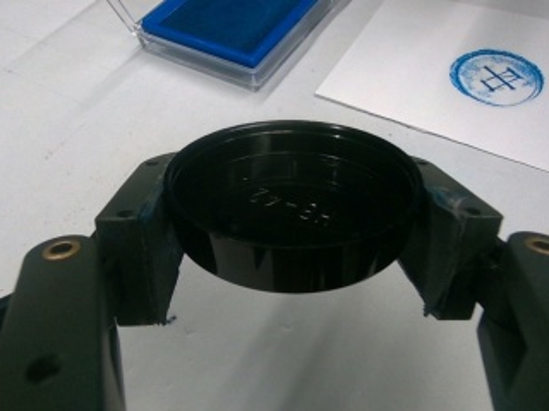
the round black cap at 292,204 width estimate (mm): 52
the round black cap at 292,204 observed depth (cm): 9
